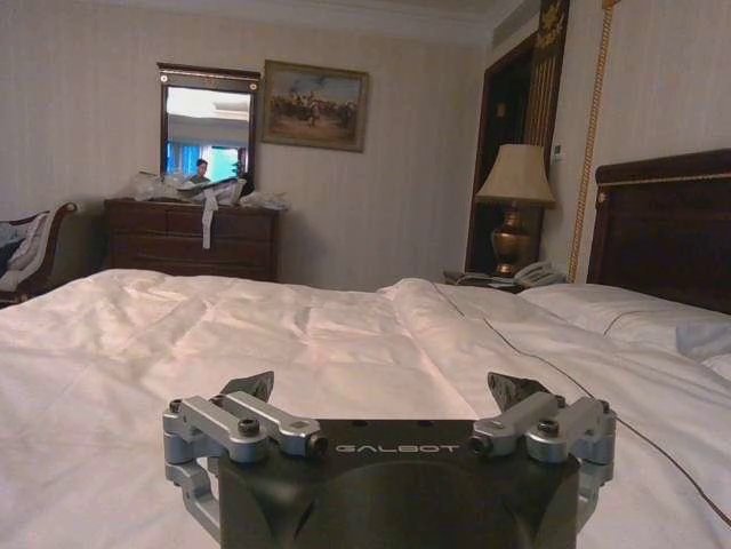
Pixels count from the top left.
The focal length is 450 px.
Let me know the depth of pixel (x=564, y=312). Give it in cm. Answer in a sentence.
From where the picture was taken, pixel (x=564, y=312) is about 157cm away.

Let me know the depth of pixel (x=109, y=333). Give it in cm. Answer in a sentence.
From where the picture was taken, pixel (x=109, y=333) is about 97cm away.

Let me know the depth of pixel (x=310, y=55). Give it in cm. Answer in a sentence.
From where the picture was taken, pixel (x=310, y=55) is about 350cm away.

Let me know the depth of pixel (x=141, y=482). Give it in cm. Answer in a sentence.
From where the picture was taken, pixel (x=141, y=482) is about 50cm away.

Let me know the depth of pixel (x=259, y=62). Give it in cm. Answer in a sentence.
From where the picture was taken, pixel (x=259, y=62) is about 346cm away.

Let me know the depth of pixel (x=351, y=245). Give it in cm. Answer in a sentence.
From where the picture was taken, pixel (x=351, y=245) is about 378cm away.

